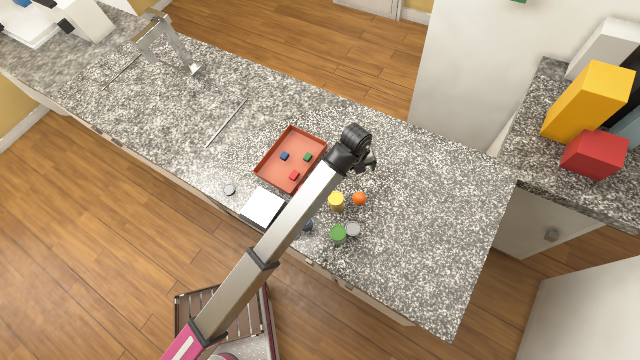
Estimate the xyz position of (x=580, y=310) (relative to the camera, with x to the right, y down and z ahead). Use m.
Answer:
(1.225, 0.613, 1.417)

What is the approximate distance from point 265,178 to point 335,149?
639mm

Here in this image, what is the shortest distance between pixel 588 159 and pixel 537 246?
0.722m

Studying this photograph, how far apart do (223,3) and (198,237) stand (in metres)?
2.839

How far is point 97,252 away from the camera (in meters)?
2.364

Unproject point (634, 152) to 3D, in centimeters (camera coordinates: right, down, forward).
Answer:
(130.1, -11.4, 124.7)

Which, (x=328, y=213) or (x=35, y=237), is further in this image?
(x=35, y=237)

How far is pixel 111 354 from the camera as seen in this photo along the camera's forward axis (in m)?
2.025

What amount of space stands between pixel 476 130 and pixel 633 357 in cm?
149.8

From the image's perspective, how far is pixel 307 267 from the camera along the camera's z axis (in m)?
2.120

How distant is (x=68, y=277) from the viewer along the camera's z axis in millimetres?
2302

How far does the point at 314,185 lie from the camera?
85.7cm

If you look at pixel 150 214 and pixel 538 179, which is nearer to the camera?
pixel 538 179

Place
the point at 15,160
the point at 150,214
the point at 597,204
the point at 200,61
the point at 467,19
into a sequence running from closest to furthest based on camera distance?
the point at 597,204 < the point at 467,19 < the point at 200,61 < the point at 150,214 < the point at 15,160

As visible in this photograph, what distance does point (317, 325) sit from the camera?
6.403ft

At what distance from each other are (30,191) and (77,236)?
76.6 centimetres

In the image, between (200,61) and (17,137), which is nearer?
(200,61)

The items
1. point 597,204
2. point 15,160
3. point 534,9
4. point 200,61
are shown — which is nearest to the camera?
point 597,204

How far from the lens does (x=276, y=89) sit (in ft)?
5.365

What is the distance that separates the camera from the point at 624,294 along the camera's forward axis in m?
1.212

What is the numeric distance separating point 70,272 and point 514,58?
333.1 cm

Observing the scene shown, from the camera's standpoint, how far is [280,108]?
5.165 feet

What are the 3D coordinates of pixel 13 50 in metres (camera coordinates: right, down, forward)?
(-2.118, -0.895, 2.083)
